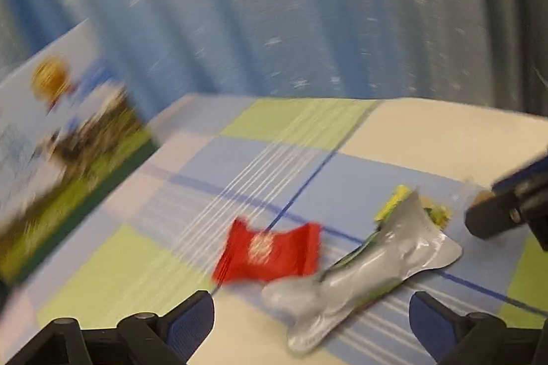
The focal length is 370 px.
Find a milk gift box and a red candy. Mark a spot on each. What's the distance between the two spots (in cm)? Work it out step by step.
Milk gift box: pixel (34, 171), depth ≈ 34.3 cm
Red candy: pixel (270, 250), depth ≈ 22.7 cm
Difference across the image ≈ 30.6 cm
Depth difference = 34.3 - 22.7 = 11.6 cm
Distance = √(difference across the image² + depth difference²) = √(30.6² + 11.6²) = 32.7 cm
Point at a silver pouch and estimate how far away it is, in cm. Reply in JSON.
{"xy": [362, 285], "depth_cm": 19.4}
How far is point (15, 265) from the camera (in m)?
0.337
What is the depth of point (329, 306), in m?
0.198
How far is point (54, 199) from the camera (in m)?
0.368
